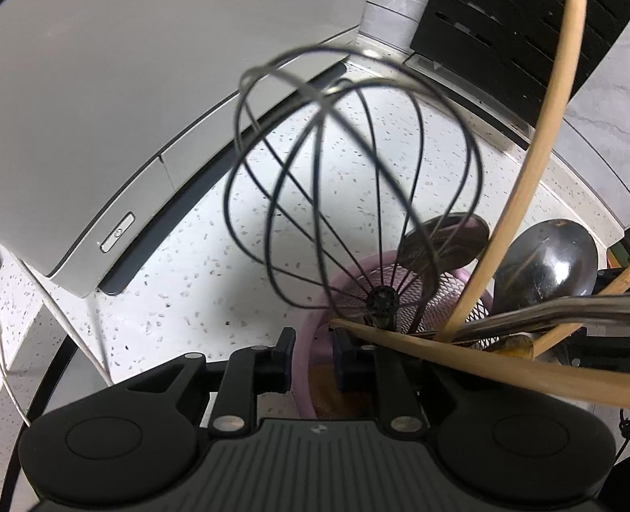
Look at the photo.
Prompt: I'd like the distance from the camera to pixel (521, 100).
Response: 0.214 meters

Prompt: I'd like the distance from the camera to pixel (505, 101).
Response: 0.227 meters

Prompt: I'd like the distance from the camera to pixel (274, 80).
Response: 0.215 meters

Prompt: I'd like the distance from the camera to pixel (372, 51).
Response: 0.301 meters

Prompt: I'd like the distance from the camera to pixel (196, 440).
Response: 0.053 meters

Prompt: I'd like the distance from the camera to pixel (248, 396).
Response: 0.072 meters

